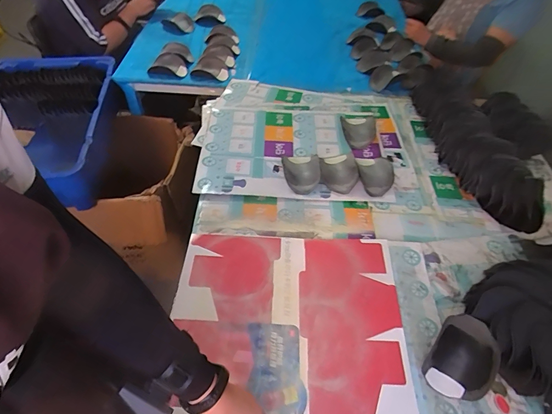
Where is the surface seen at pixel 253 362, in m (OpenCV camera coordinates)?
(-0.042, 0.291, 0.665)

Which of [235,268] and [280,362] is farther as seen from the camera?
[235,268]

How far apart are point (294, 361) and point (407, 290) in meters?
0.298

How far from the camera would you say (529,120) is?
1.125 metres

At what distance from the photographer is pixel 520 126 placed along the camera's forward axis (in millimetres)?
1140

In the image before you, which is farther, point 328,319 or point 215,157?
point 215,157

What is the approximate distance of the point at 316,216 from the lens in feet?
3.001

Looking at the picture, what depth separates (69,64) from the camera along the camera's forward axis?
1450 mm

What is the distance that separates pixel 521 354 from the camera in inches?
25.77

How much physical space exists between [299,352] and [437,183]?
0.660 meters

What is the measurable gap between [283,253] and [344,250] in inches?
5.66

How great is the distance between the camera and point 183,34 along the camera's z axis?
1.603 m

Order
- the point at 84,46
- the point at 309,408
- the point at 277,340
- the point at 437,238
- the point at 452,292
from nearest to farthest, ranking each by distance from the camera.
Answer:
the point at 309,408 → the point at 277,340 → the point at 452,292 → the point at 437,238 → the point at 84,46

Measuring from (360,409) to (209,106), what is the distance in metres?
0.977

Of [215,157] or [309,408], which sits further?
[215,157]

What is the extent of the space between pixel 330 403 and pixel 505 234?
25.15 inches

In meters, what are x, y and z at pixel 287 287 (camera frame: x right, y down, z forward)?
(0.024, 0.175, 0.773)

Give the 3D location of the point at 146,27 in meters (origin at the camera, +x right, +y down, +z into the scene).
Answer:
(-0.629, -0.872, 1.731)

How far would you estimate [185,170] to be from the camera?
1.324 meters

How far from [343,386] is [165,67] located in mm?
1235

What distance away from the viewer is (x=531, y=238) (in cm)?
91.0

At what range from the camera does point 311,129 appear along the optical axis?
116.5cm

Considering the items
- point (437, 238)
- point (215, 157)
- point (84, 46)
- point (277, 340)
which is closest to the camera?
point (277, 340)
